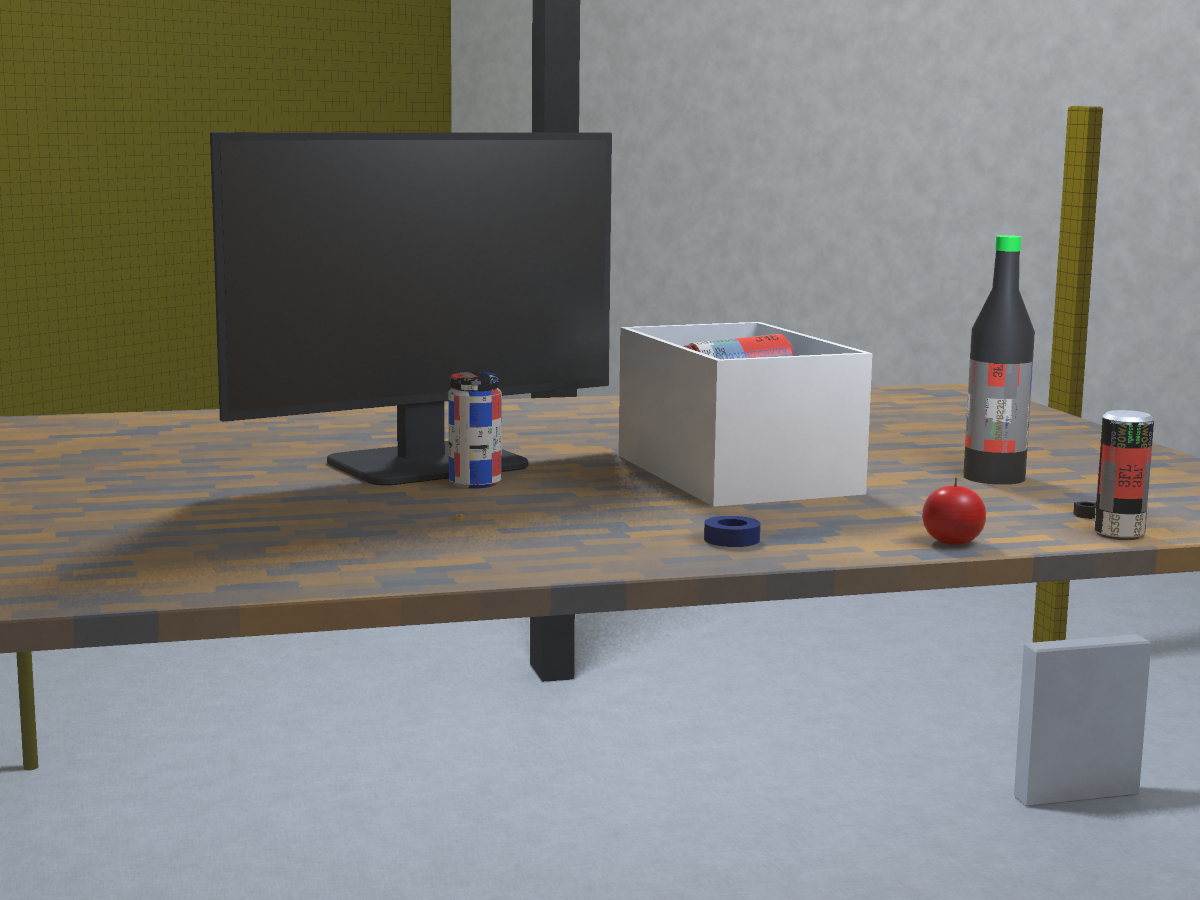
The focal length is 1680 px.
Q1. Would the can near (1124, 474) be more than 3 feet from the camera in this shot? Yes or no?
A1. Yes

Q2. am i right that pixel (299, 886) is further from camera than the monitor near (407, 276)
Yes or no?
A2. Yes

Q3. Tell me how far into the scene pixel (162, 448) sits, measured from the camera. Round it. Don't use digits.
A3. Seven feet

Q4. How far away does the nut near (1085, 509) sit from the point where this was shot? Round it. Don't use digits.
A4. Six feet

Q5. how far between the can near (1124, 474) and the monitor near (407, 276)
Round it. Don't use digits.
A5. Three feet

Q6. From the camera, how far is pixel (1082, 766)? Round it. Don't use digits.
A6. Ten feet

